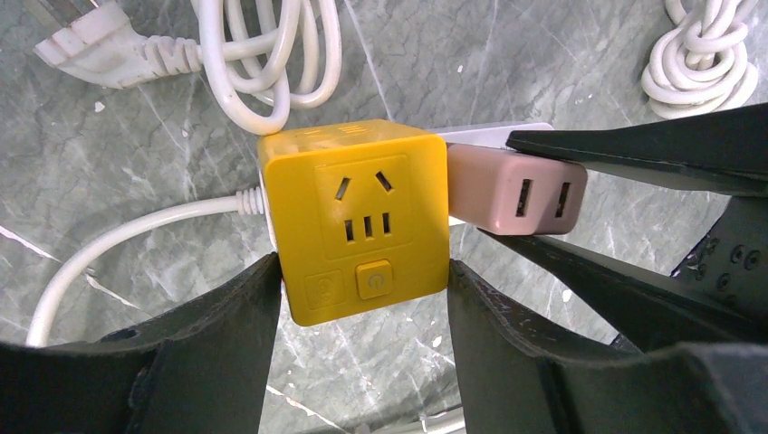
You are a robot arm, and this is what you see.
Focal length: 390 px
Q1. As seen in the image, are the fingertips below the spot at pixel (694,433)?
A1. No.

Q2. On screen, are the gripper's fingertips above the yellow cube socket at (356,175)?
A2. No.

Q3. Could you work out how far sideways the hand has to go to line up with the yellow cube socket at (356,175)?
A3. Left: 0.2cm.

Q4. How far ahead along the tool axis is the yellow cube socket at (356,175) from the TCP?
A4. 0.6cm.

